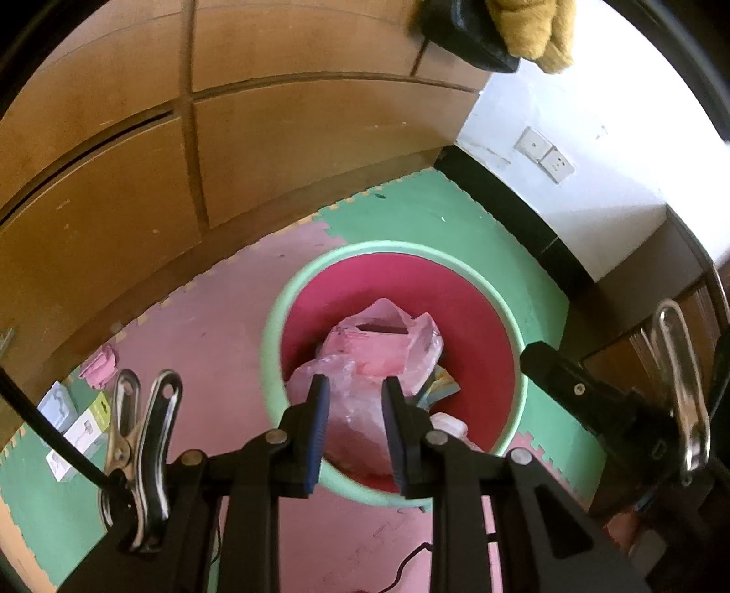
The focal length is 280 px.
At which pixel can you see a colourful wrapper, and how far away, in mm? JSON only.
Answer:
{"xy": [441, 384], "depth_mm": 320}

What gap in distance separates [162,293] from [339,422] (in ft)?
1.340

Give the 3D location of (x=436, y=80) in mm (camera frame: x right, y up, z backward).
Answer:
(177, 489, -426)

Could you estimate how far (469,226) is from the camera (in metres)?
0.760

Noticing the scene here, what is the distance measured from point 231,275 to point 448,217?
0.601 meters

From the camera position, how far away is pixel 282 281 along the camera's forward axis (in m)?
0.517

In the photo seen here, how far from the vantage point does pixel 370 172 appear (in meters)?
0.635

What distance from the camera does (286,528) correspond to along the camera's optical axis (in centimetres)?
32.1

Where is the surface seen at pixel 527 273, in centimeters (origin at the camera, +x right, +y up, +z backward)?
(53.5, 11.3, -74.1)

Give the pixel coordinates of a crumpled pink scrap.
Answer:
(101, 365)

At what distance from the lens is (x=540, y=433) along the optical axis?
49.9 centimetres

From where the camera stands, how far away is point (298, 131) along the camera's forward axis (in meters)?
0.343

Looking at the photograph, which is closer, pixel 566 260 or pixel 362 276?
pixel 362 276

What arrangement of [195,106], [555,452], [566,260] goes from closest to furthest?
1. [195,106]
2. [555,452]
3. [566,260]

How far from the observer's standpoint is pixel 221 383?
403 mm

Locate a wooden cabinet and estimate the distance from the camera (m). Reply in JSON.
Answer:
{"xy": [137, 183], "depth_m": 0.215}

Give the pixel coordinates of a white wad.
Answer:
(451, 424)

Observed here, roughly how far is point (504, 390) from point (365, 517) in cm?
30.0

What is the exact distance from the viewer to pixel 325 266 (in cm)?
24.6

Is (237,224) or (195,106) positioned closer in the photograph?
(195,106)

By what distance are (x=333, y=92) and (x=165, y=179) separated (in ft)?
0.858
